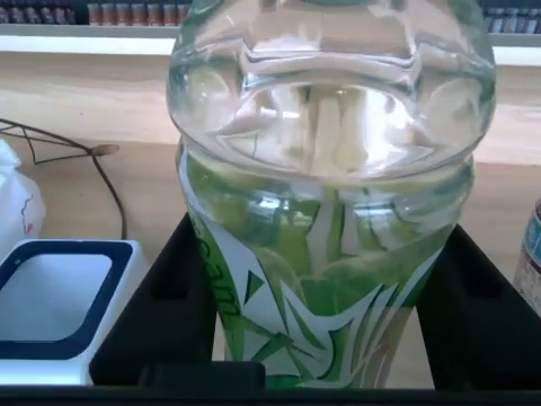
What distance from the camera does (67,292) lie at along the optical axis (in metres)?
0.246

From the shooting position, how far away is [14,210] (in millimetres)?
355

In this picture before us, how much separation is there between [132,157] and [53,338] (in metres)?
0.396

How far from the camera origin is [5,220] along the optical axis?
34.4 centimetres

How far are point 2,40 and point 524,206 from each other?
67.8cm

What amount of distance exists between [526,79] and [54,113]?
706 millimetres

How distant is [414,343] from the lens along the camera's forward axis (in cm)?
27.1

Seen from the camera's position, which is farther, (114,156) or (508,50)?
(114,156)

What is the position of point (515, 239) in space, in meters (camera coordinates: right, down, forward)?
(0.262, 0.039, 0.387)

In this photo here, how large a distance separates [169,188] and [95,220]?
9.8cm

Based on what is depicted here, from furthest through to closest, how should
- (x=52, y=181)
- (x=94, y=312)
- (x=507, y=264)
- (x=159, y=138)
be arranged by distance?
(x=159, y=138) → (x=52, y=181) → (x=507, y=264) → (x=94, y=312)

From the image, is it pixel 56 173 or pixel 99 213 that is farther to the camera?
pixel 56 173

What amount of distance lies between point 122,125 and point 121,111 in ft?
0.085

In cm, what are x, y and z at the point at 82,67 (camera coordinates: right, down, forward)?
(-28.6, -20.8, 58.0)

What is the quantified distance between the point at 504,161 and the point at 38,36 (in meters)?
0.643

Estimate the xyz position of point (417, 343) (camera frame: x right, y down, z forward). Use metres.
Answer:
(0.109, 0.104, 0.272)

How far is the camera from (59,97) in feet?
2.025

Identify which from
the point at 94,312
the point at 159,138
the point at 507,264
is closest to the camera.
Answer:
the point at 94,312

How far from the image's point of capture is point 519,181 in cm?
48.5

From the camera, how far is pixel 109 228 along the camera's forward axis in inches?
16.60

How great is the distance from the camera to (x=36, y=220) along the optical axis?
0.380 meters

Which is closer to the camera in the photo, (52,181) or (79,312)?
(79,312)

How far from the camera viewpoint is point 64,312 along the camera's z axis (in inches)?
9.24
